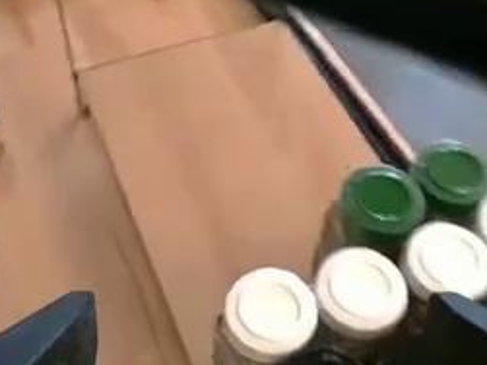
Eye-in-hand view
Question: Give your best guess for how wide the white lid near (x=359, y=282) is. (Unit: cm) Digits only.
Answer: 4.4

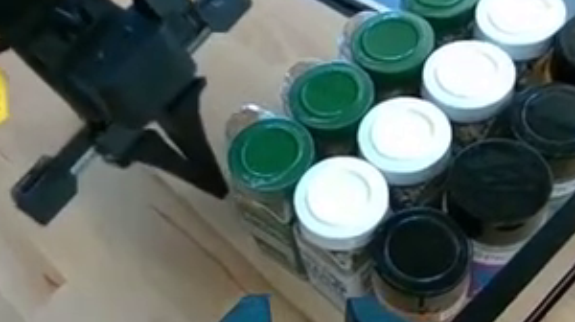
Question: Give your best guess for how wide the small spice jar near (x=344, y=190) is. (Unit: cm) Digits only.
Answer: 3.5

